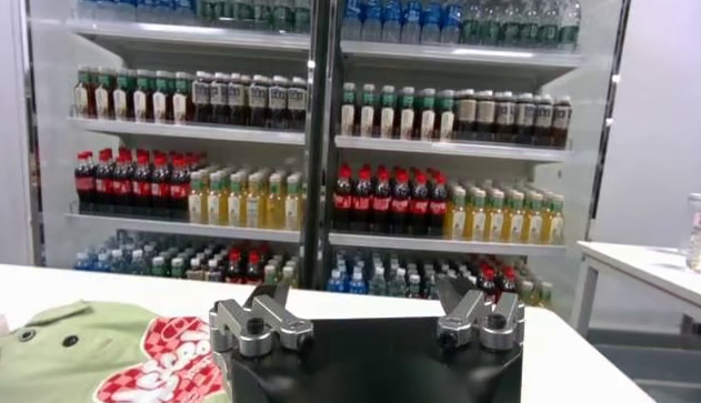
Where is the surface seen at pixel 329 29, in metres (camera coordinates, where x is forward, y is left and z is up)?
(1.219, 0.069, 0.568)

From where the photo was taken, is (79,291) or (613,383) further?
(79,291)

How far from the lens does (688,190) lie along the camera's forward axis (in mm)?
1986

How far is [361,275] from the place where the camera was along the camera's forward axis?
1414 millimetres

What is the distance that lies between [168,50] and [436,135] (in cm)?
115.9

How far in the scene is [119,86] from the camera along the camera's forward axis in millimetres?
1381

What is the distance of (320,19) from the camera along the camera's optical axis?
1201 millimetres

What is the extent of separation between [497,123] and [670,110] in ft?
4.31

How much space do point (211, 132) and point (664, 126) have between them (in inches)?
90.13

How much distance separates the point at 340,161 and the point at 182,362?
128.9 centimetres

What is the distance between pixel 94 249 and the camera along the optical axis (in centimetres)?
150.7

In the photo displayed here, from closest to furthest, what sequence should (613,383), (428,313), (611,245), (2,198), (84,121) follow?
1. (613,383)
2. (428,313)
3. (611,245)
4. (84,121)
5. (2,198)

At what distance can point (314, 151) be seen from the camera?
1.27 m

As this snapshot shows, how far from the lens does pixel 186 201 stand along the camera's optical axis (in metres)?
1.41

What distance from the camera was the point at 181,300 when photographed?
59.0 centimetres

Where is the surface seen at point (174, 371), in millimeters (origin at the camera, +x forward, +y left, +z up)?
(389, 186, -180)

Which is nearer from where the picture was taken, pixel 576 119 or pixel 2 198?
pixel 576 119

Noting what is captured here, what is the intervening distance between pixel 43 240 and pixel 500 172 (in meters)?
1.87

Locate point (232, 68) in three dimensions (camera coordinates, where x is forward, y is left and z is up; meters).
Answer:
(1.603, 0.509, 0.577)

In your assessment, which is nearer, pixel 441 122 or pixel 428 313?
pixel 428 313

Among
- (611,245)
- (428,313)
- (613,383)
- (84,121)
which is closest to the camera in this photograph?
(613,383)

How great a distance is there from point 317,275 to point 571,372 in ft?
3.23

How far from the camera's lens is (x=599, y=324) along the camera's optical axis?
6.987 ft
